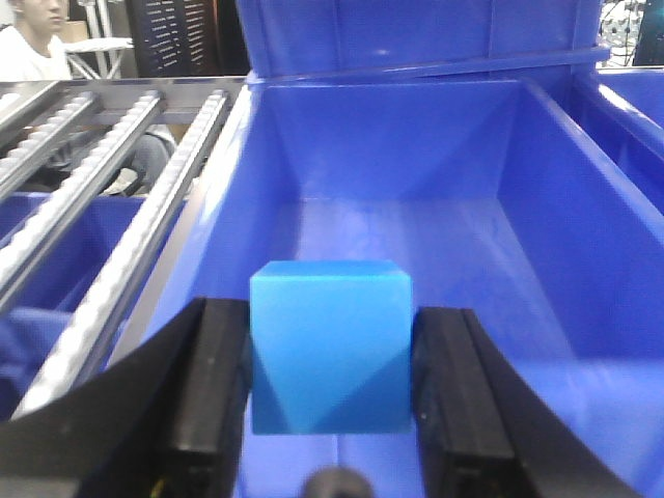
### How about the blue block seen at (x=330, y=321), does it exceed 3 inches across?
No

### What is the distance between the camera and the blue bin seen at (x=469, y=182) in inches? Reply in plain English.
27.6 inches, roughly.

